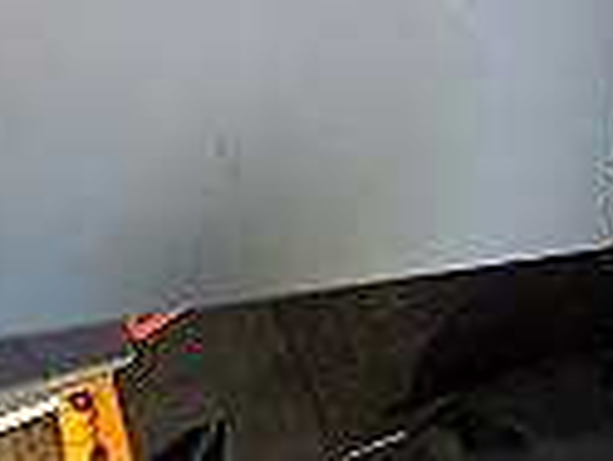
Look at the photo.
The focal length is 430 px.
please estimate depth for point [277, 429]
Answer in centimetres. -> 112.9 cm
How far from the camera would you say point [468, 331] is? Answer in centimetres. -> 82.8 cm
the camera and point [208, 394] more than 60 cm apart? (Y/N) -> Y
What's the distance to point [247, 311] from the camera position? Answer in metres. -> 1.209 m
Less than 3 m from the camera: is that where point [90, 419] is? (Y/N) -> Y
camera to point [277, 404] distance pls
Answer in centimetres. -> 113.1 cm
